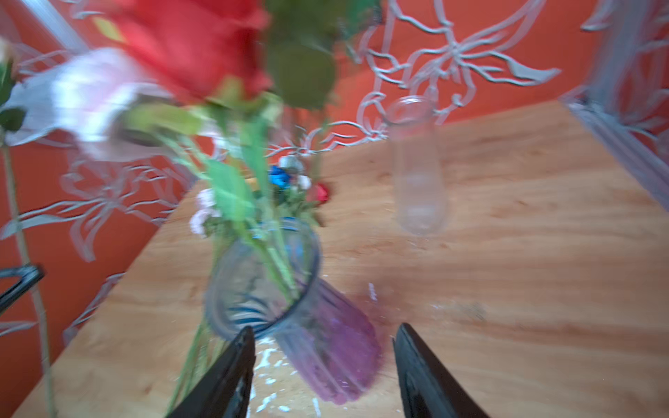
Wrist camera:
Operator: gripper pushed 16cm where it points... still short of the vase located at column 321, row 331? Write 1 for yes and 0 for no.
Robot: 0
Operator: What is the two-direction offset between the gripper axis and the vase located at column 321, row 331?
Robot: 0.2cm left, 11.1cm down
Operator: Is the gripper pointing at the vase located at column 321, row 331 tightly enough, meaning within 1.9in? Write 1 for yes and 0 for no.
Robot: 0
